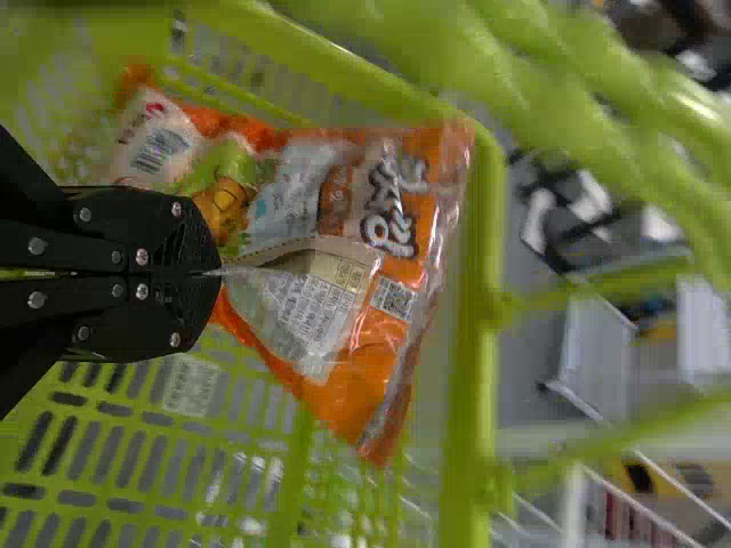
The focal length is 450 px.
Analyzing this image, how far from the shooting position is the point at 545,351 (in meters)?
1.842

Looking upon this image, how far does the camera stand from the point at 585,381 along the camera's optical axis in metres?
1.798

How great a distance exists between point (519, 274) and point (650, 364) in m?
0.648

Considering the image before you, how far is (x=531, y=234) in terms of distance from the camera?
2017 millimetres

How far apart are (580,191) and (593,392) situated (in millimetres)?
1081

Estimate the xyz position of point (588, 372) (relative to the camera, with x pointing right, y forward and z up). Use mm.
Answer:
(891, 1829, -416)

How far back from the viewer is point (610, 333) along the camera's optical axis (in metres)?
1.938

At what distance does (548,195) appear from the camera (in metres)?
2.207

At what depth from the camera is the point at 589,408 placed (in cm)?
173.1

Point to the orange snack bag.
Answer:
(377, 287)

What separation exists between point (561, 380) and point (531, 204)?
83.3 cm

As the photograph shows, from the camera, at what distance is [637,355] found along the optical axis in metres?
1.921

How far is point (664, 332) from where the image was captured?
1925 millimetres

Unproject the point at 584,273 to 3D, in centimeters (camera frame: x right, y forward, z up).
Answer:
(100.4, 210.7, -0.9)
